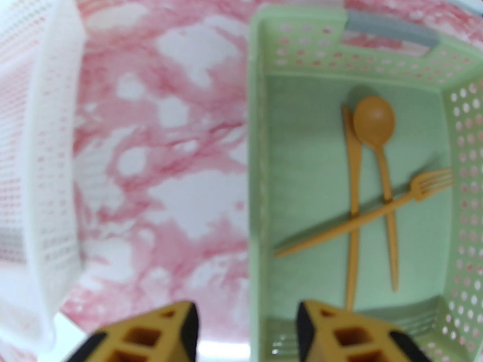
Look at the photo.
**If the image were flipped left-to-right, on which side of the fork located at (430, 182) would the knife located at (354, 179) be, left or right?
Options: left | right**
right

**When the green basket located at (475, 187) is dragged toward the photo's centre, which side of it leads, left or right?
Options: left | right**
left

